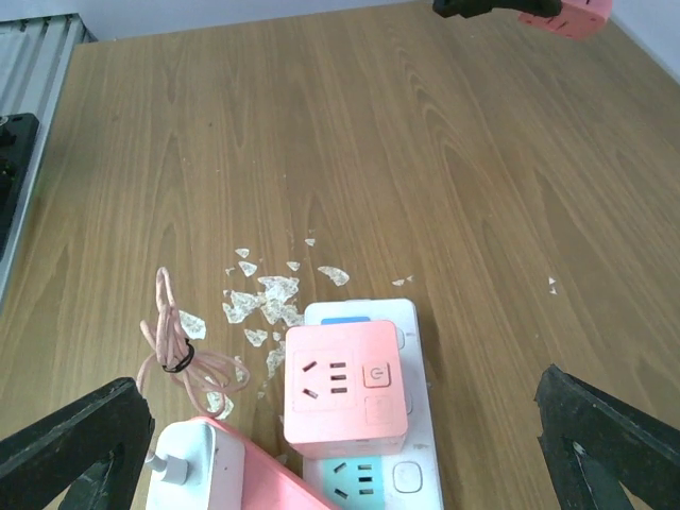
what is distance between the spot at pixel <559, 260> and the spot at pixel <117, 319>
A. 14.2 in B. 36.8 in C. 22.9 in D. 59.1 in
Answer: A
depth of the spot at pixel <609, 257>
A. 7.6 in B. 43.1 in C. 13.6 in D. 24.2 in
Answer: C
What's the 3D distance the spot at pixel <242, 77> to the spot at pixel <547, 20>?
A. 23.7 in B. 12.9 in
Answer: B
